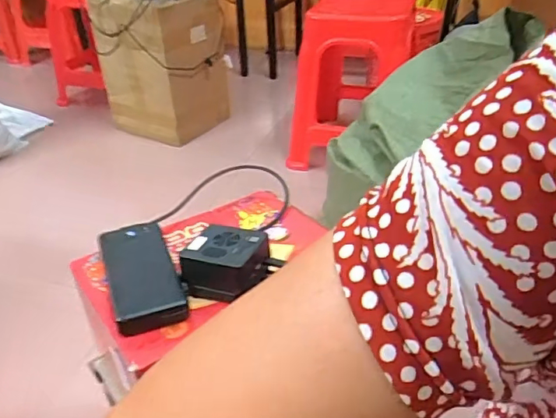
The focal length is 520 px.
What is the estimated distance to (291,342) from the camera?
6.67 inches

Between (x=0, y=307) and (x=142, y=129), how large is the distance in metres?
0.79

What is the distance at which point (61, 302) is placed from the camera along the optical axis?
3.964 ft

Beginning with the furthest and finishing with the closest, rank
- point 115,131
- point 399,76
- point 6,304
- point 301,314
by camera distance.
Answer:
point 115,131
point 6,304
point 399,76
point 301,314

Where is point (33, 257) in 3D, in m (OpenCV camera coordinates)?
(-0.616, 0.122, 1.307)

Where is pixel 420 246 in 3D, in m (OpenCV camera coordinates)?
(0.044, 0.011, 0.160)

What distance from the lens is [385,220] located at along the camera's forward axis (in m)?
0.17

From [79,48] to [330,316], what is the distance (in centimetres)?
217.4

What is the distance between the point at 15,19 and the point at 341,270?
262.5 centimetres

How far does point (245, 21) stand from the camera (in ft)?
7.51

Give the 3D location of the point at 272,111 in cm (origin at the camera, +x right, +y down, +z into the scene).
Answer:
(-2.1, -41.1, 220.1)

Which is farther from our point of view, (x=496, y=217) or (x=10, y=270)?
(x=10, y=270)

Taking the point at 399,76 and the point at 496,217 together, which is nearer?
the point at 496,217

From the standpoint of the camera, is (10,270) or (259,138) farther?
(259,138)

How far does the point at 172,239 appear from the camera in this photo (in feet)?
2.12

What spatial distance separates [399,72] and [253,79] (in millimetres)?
1309

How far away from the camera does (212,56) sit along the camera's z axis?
1.74 metres

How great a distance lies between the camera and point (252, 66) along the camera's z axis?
7.464 feet

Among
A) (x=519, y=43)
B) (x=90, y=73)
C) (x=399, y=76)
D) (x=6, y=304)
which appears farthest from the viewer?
(x=90, y=73)

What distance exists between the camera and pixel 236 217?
0.70m

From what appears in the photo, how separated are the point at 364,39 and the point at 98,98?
1.20 meters

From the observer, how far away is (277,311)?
181 mm

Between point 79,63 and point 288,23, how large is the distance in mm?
923
